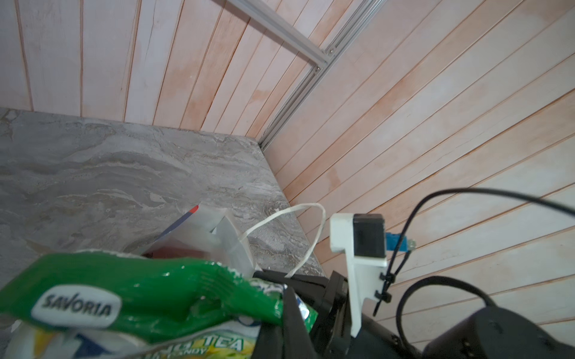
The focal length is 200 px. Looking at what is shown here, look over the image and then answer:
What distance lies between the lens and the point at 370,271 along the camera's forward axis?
17.9 centimetres

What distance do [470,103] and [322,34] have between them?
41.9 cm

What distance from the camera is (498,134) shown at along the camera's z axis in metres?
0.44

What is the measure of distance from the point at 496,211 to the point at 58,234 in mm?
864

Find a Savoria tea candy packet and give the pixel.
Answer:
[124,289]

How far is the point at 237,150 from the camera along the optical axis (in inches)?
28.65

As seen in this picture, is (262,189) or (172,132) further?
(262,189)

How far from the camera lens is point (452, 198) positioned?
501mm

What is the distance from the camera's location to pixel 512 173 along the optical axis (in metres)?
0.43

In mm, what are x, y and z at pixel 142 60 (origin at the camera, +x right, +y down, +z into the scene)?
(-300, -252, 433)

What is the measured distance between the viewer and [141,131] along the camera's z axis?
0.53 meters

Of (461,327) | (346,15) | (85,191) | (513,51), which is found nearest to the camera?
(461,327)

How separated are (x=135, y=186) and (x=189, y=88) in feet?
0.89

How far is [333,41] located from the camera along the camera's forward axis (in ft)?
2.04

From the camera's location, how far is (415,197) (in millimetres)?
554

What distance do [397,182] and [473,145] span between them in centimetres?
17.8

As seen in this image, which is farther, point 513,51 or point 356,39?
point 356,39

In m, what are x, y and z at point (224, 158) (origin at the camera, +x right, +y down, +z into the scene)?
(-0.190, -0.084, 0.668)
